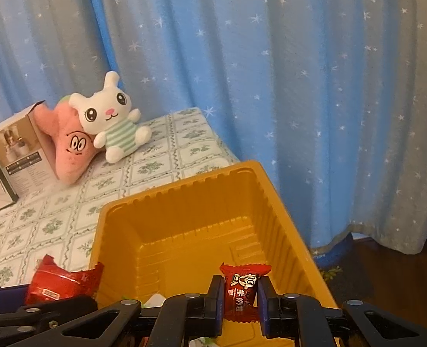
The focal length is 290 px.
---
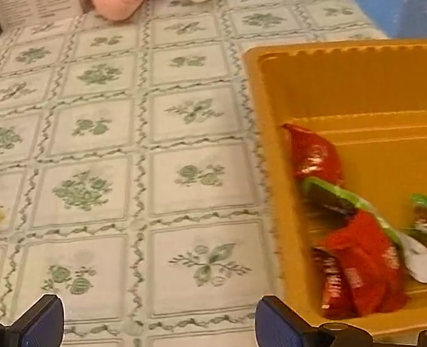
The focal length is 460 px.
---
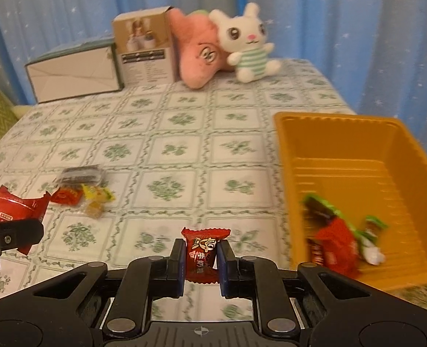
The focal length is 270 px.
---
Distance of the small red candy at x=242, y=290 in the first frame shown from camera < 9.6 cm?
no

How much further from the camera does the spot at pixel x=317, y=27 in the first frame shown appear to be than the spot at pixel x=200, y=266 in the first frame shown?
34.0 cm

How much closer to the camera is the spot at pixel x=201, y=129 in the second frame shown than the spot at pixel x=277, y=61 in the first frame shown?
33.6 cm

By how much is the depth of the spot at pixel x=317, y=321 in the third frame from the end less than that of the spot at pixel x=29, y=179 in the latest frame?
33.6 cm

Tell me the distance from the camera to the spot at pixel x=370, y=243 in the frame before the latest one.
27.1 cm

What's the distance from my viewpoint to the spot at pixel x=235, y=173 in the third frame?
38.5 cm

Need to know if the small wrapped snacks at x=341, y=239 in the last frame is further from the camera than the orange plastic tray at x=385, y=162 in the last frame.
no

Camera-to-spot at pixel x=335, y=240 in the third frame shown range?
24.1 cm

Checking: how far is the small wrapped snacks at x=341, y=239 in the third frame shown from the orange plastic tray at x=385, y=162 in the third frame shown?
21.7 cm

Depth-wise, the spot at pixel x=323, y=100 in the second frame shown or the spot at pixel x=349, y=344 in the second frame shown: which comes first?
the spot at pixel x=349, y=344 in the second frame shown

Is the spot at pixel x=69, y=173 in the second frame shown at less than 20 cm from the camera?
no

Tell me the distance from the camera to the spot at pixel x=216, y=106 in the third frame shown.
53.1 cm

